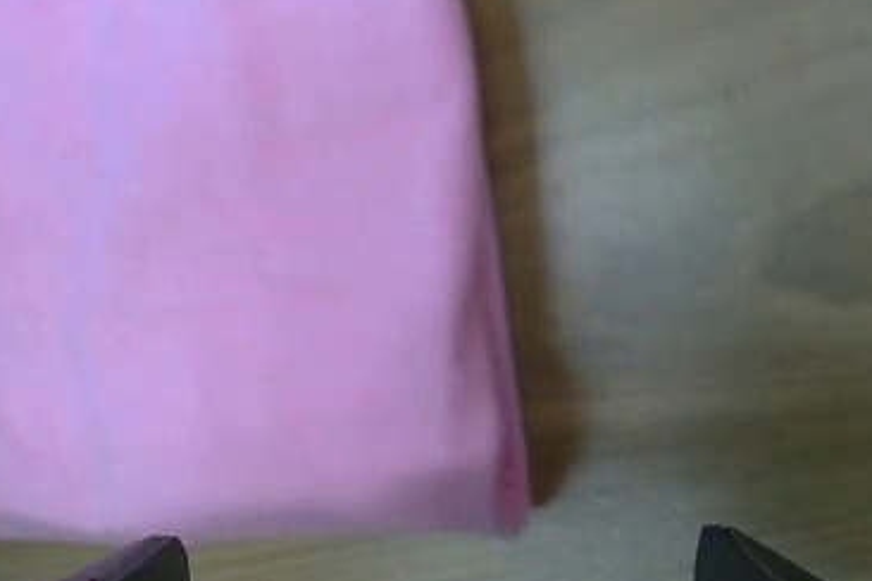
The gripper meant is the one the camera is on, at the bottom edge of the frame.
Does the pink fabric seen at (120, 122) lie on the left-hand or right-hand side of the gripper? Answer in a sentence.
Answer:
The lateral correction needed for the pink fabric seen at (120, 122) is to the left.
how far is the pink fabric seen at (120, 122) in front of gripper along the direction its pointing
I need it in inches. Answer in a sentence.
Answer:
Projected onto the approach axis, the distance from the fingertips to the pink fabric seen at (120, 122) comes to 4.3 in.
